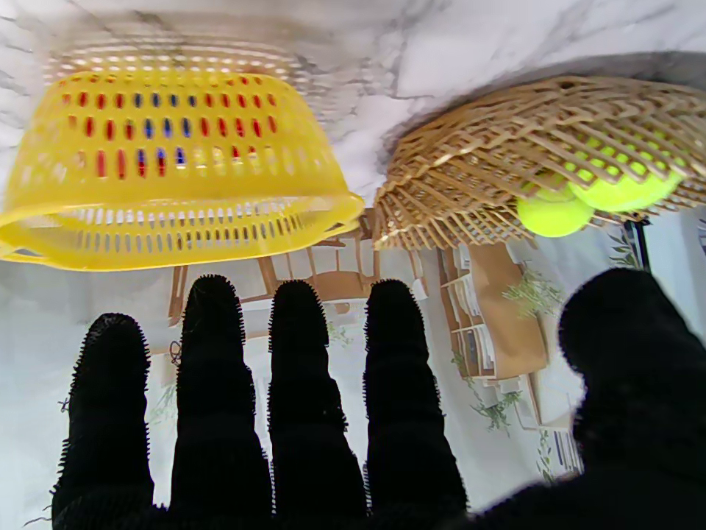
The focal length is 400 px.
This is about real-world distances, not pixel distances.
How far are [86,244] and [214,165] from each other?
0.150m

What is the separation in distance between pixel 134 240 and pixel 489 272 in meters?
0.961

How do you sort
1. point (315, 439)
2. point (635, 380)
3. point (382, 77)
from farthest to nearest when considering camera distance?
point (382, 77)
point (315, 439)
point (635, 380)

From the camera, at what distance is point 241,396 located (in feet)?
0.325

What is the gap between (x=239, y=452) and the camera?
84mm

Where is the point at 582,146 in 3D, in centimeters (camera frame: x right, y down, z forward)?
(12.1, -6.3, 22.7)

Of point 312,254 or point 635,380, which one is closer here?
point 635,380

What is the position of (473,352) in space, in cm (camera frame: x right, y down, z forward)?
(28.5, 20.9, 99.3)

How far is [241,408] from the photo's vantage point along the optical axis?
97 mm

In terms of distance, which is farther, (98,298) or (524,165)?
(98,298)

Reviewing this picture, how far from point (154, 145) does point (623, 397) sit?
0.152m

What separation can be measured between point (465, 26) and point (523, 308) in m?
1.013

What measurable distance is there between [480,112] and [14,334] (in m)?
0.642

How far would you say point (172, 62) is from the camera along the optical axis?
16.8 cm

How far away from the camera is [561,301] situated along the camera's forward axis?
3.795 ft

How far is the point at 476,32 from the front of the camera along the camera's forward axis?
19.1 centimetres

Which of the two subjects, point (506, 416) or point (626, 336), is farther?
point (506, 416)

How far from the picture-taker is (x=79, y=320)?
55.8 cm

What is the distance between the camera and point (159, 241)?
27.2 cm

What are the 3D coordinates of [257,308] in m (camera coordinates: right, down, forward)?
(-0.169, 0.077, 0.687)

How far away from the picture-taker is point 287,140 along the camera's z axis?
0.169m

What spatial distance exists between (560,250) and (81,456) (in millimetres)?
1312

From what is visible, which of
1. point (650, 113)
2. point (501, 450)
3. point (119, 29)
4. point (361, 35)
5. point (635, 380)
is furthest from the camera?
point (501, 450)
